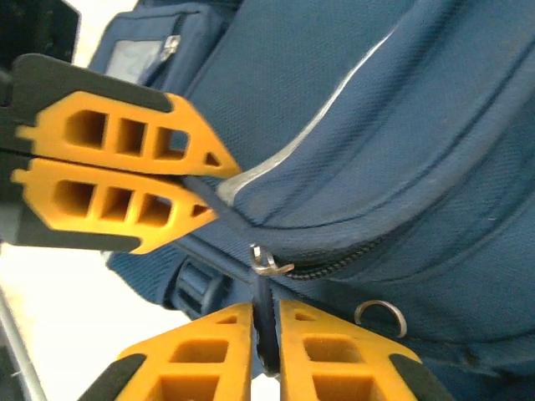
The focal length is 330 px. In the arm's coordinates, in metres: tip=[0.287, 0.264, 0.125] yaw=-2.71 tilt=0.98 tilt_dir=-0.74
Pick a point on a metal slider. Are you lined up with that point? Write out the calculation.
Metal slider: at (269, 263)
Where the gripper would land, going straight down: (267, 317)
Offset right in the image ≈ 0.005 m
Offset up in the image ≈ 0.013 m
Image right, in the arm's axes = (cos(yaw), sin(yaw)) = (cos(-2.71), sin(-2.71)) = (-0.908, -0.418)
Image up, in the arm's axes = (-sin(yaw), cos(yaw)) = (0.418, -0.908)
Move = offset right × image right + offset up × image up = 0.005 × (-0.908, -0.418) + 0.013 × (0.418, -0.908) = (0.001, -0.014) m
Goal = tip + move = (0.287, 0.264) + (0.001, -0.014) = (0.288, 0.250) m
Length of the move = √(0.001² + (-0.014)²) = 0.014 m
Lined up (within 0.02 m)? 0.014 < 0.02, so yes
